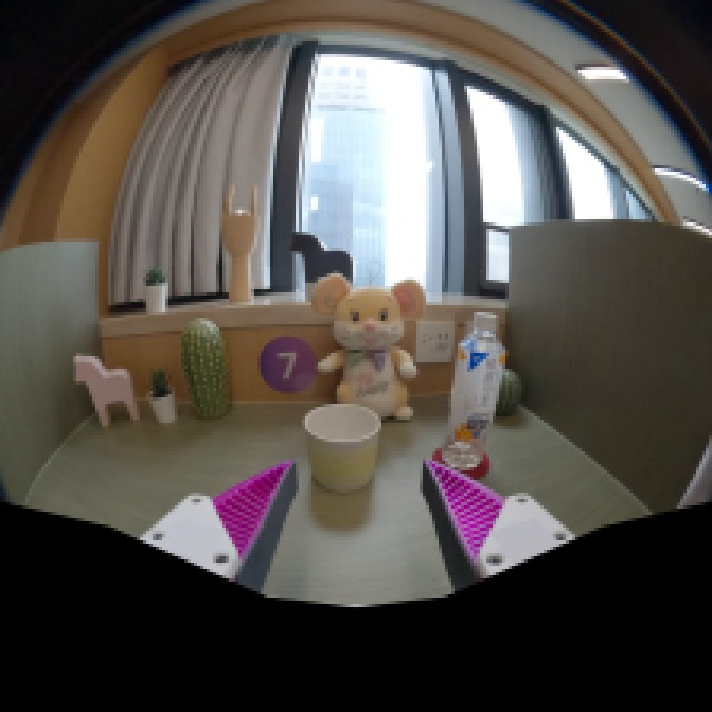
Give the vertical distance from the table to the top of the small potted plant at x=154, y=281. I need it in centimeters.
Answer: 28.9cm
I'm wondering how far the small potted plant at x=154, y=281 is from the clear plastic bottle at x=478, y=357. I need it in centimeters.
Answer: 62.1cm
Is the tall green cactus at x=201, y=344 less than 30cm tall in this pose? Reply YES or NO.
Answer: YES
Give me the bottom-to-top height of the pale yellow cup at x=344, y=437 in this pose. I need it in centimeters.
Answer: 8.6cm
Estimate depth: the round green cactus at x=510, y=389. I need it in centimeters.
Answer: 47.9cm
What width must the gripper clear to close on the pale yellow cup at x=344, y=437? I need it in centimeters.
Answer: 7.6cm
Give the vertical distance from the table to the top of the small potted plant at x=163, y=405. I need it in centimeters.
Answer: 9.1cm
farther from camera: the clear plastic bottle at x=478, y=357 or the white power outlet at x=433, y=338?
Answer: the white power outlet
